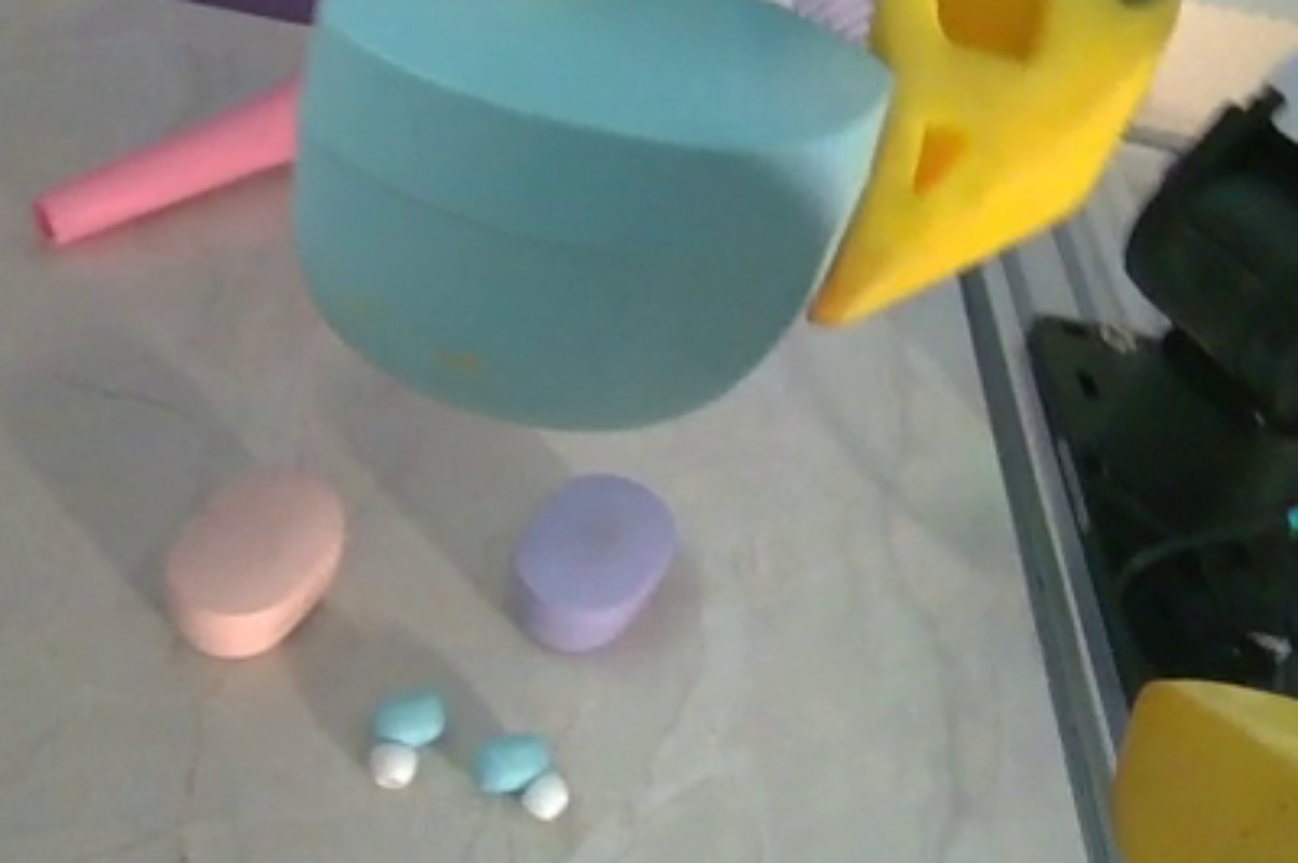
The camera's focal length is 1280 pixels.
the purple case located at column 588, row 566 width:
4.2 cm.
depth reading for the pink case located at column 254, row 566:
35.8 cm.
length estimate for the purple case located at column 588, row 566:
6.0 cm.
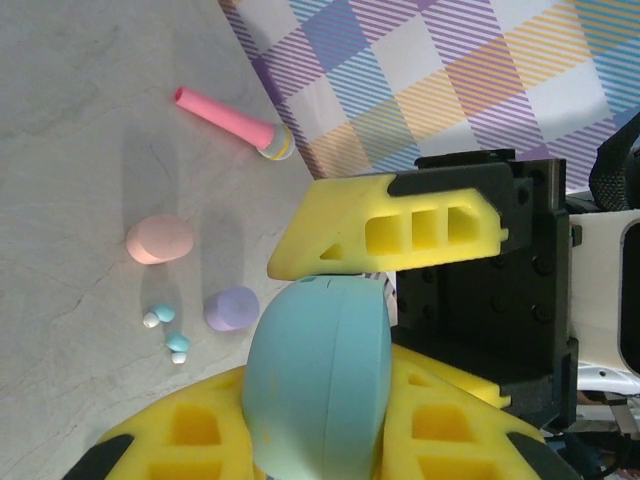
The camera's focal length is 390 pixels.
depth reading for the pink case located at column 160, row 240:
34.0 cm.
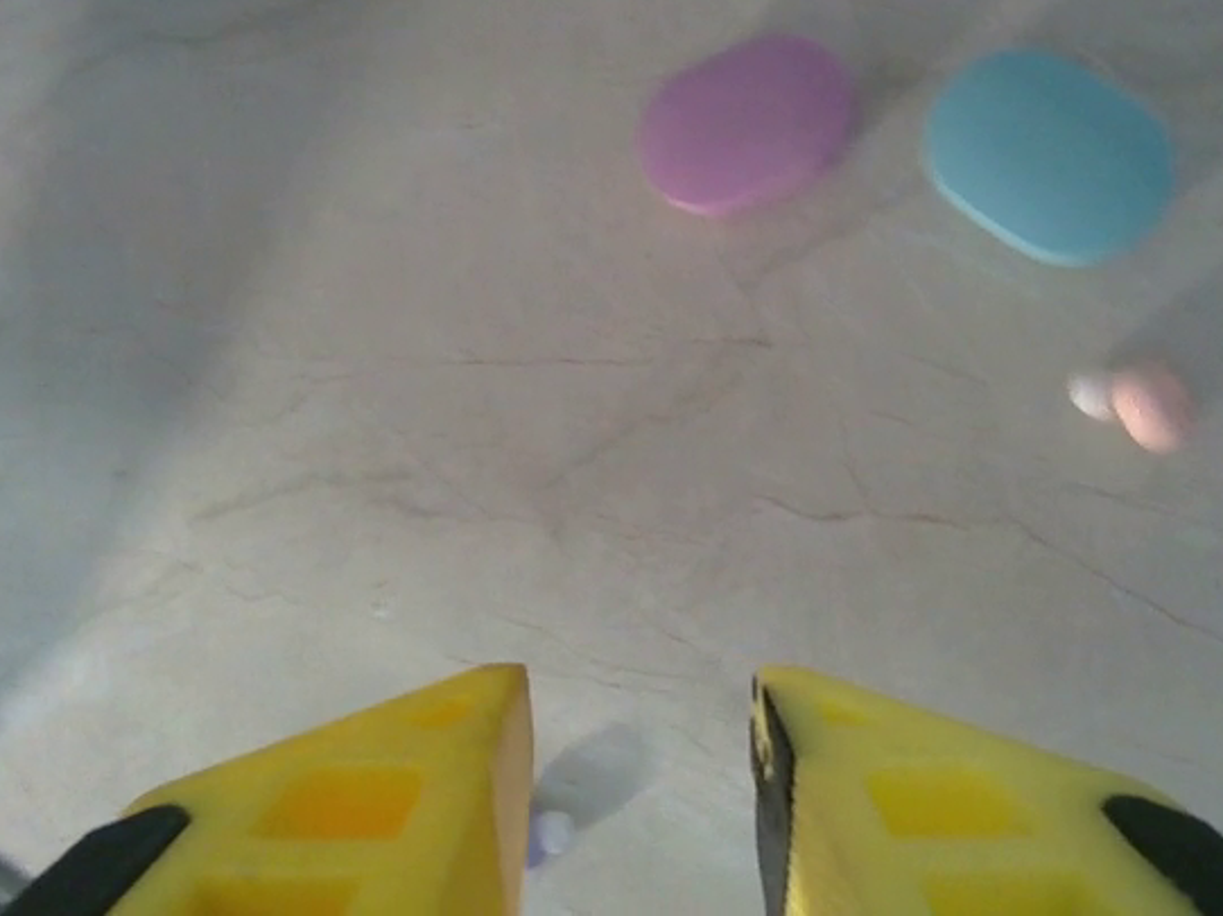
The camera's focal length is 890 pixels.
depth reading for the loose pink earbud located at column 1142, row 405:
22.3 cm.
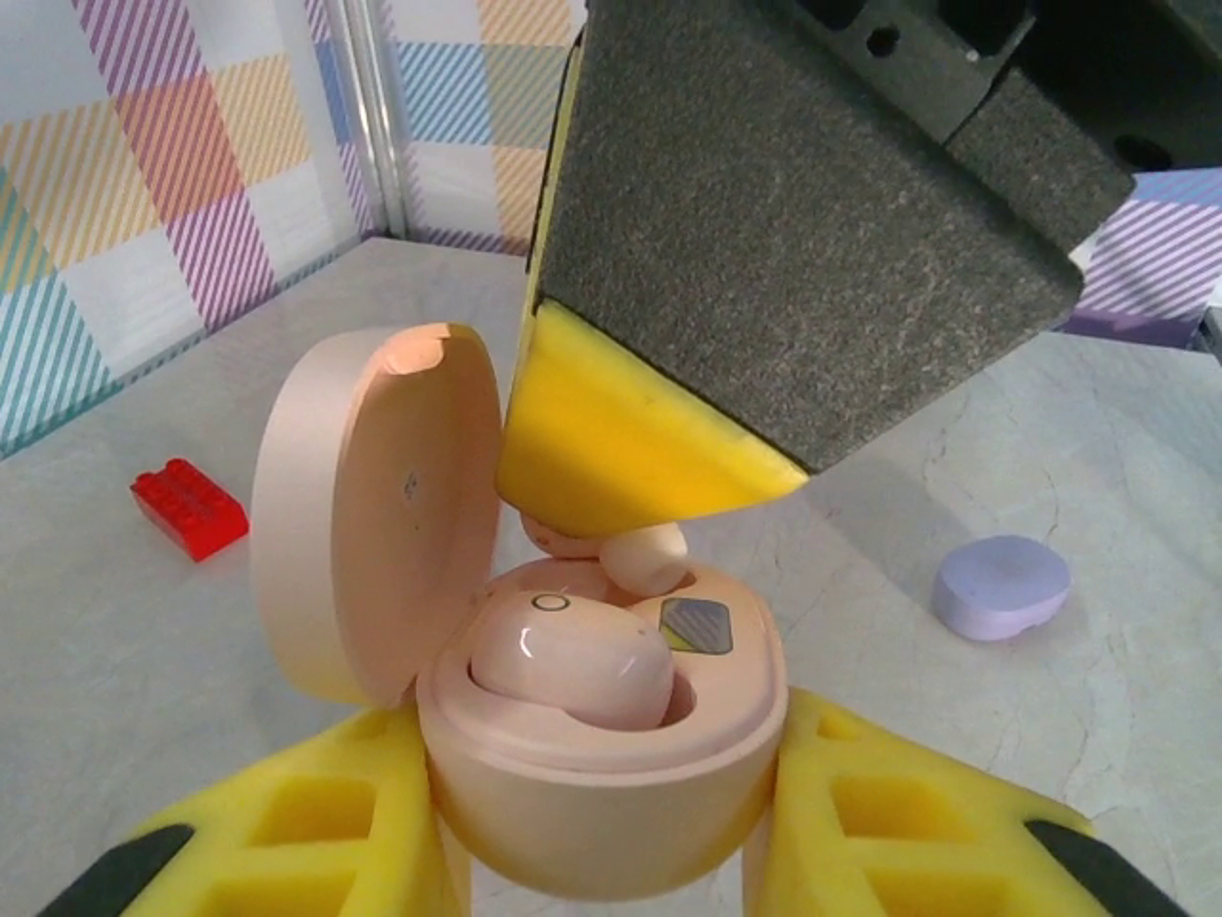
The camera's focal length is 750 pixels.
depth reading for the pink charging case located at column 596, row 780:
6.2 cm.
